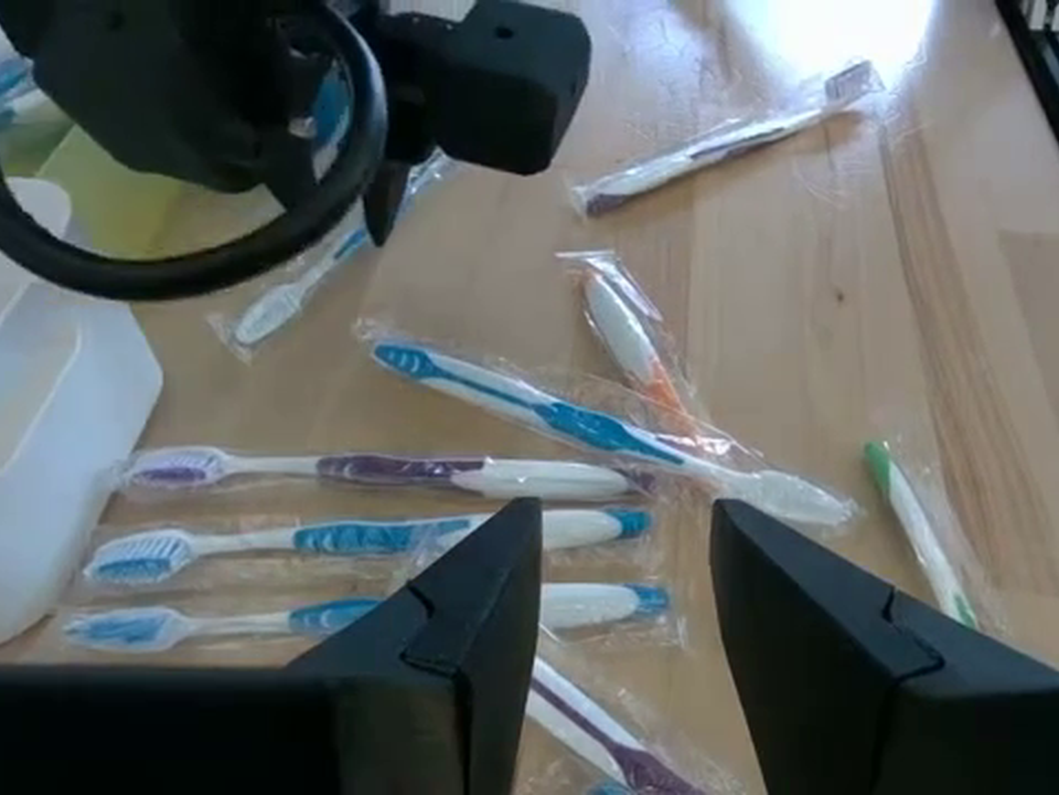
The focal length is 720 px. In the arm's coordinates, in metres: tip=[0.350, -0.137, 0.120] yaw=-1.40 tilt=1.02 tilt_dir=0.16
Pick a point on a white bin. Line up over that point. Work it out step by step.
White bin: pixel (9, 363)
Going straight down, the gripper lands at: (587, 725)
Gap right in the picture ~ -0.167 m
Gap up in the picture ~ 0.084 m
Picture right, in the arm's axes = (cos(yaw), sin(yaw)) = (cos(-1.40), sin(-1.40)) = (0.170, -0.985)
Picture up, in the arm's axes = (-sin(yaw), cos(yaw)) = (0.985, 0.170)
Move = gap right * picture right + gap up * picture up = -0.167 * (0.170, -0.985) + 0.084 * (0.985, 0.170) = (0.054, 0.179) m
Goal = tip + move = (0.350, -0.137) + (0.054, 0.179) = (0.404, 0.042) m
Length of the move = sqrt(0.054**2 + 0.179**2) = 0.187 m
Lined up already (within 0.02 m)? 0.187 >= 0.02, so no
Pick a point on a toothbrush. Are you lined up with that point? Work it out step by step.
Toothbrush: pixel (775, 489)
Going straight down, the gripper lands at: (587, 725)
Gap right in the picture ~ 0.064 m
Gap up in the picture ~ 0.073 m
Picture right, in the arm's axes = (cos(yaw), sin(yaw)) = (cos(-1.40), sin(-1.40)) = (0.170, -0.985)
Picture up, in the arm's axes = (-sin(yaw), cos(yaw)) = (0.985, 0.170)
Move = gap right * picture right + gap up * picture up = 0.064 * (0.170, -0.985) + 0.073 * (0.985, 0.170) = (0.083, -0.051) m
Goal = tip + move = (0.350, -0.137) + (0.083, -0.051) = (0.433, -0.188) m
Length of the move = sqrt(0.083**2 + (-0.051)**2) = 0.097 m
Lined up (within 0.02 m)? 0.097 >= 0.02, so no
